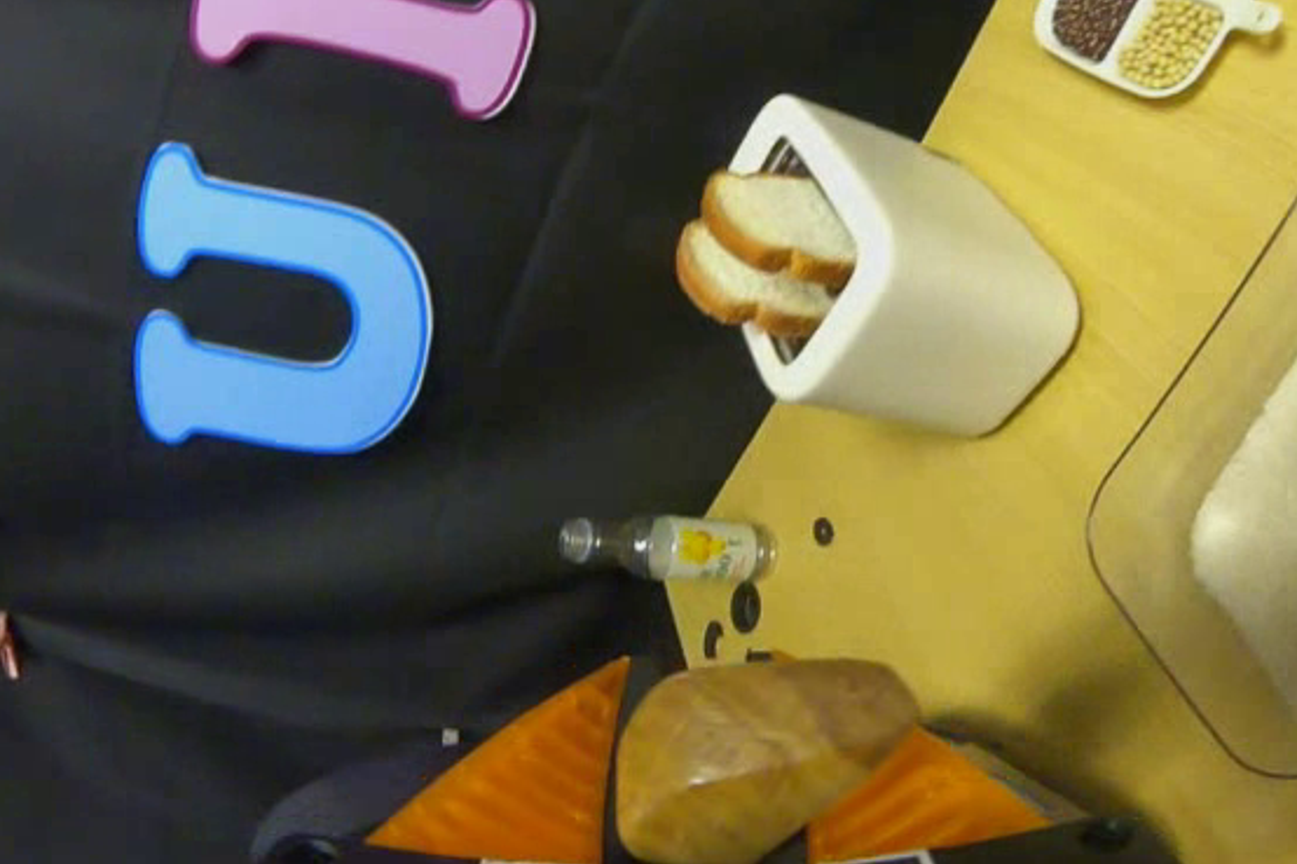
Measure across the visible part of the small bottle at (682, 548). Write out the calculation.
Real span ≈ 18.6 cm
Edge pixels: (560, 544), (773, 551)
Span in the image = √((773 − 560)² + (551 − 544)²) = 213 px
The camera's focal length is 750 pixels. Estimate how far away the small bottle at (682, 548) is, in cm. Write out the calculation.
Depth = focal length × real span ÷ span in the image = 750 × 18.6 ÷ 213 = 65.5 cm
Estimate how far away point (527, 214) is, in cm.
61.2
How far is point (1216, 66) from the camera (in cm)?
32.7
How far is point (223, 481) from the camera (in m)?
0.64
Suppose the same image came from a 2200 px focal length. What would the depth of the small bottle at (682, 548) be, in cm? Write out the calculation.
Depth = focal length × real span ÷ span in the image = 2200 × 18.6 ÷ 213 = 192.1 cm
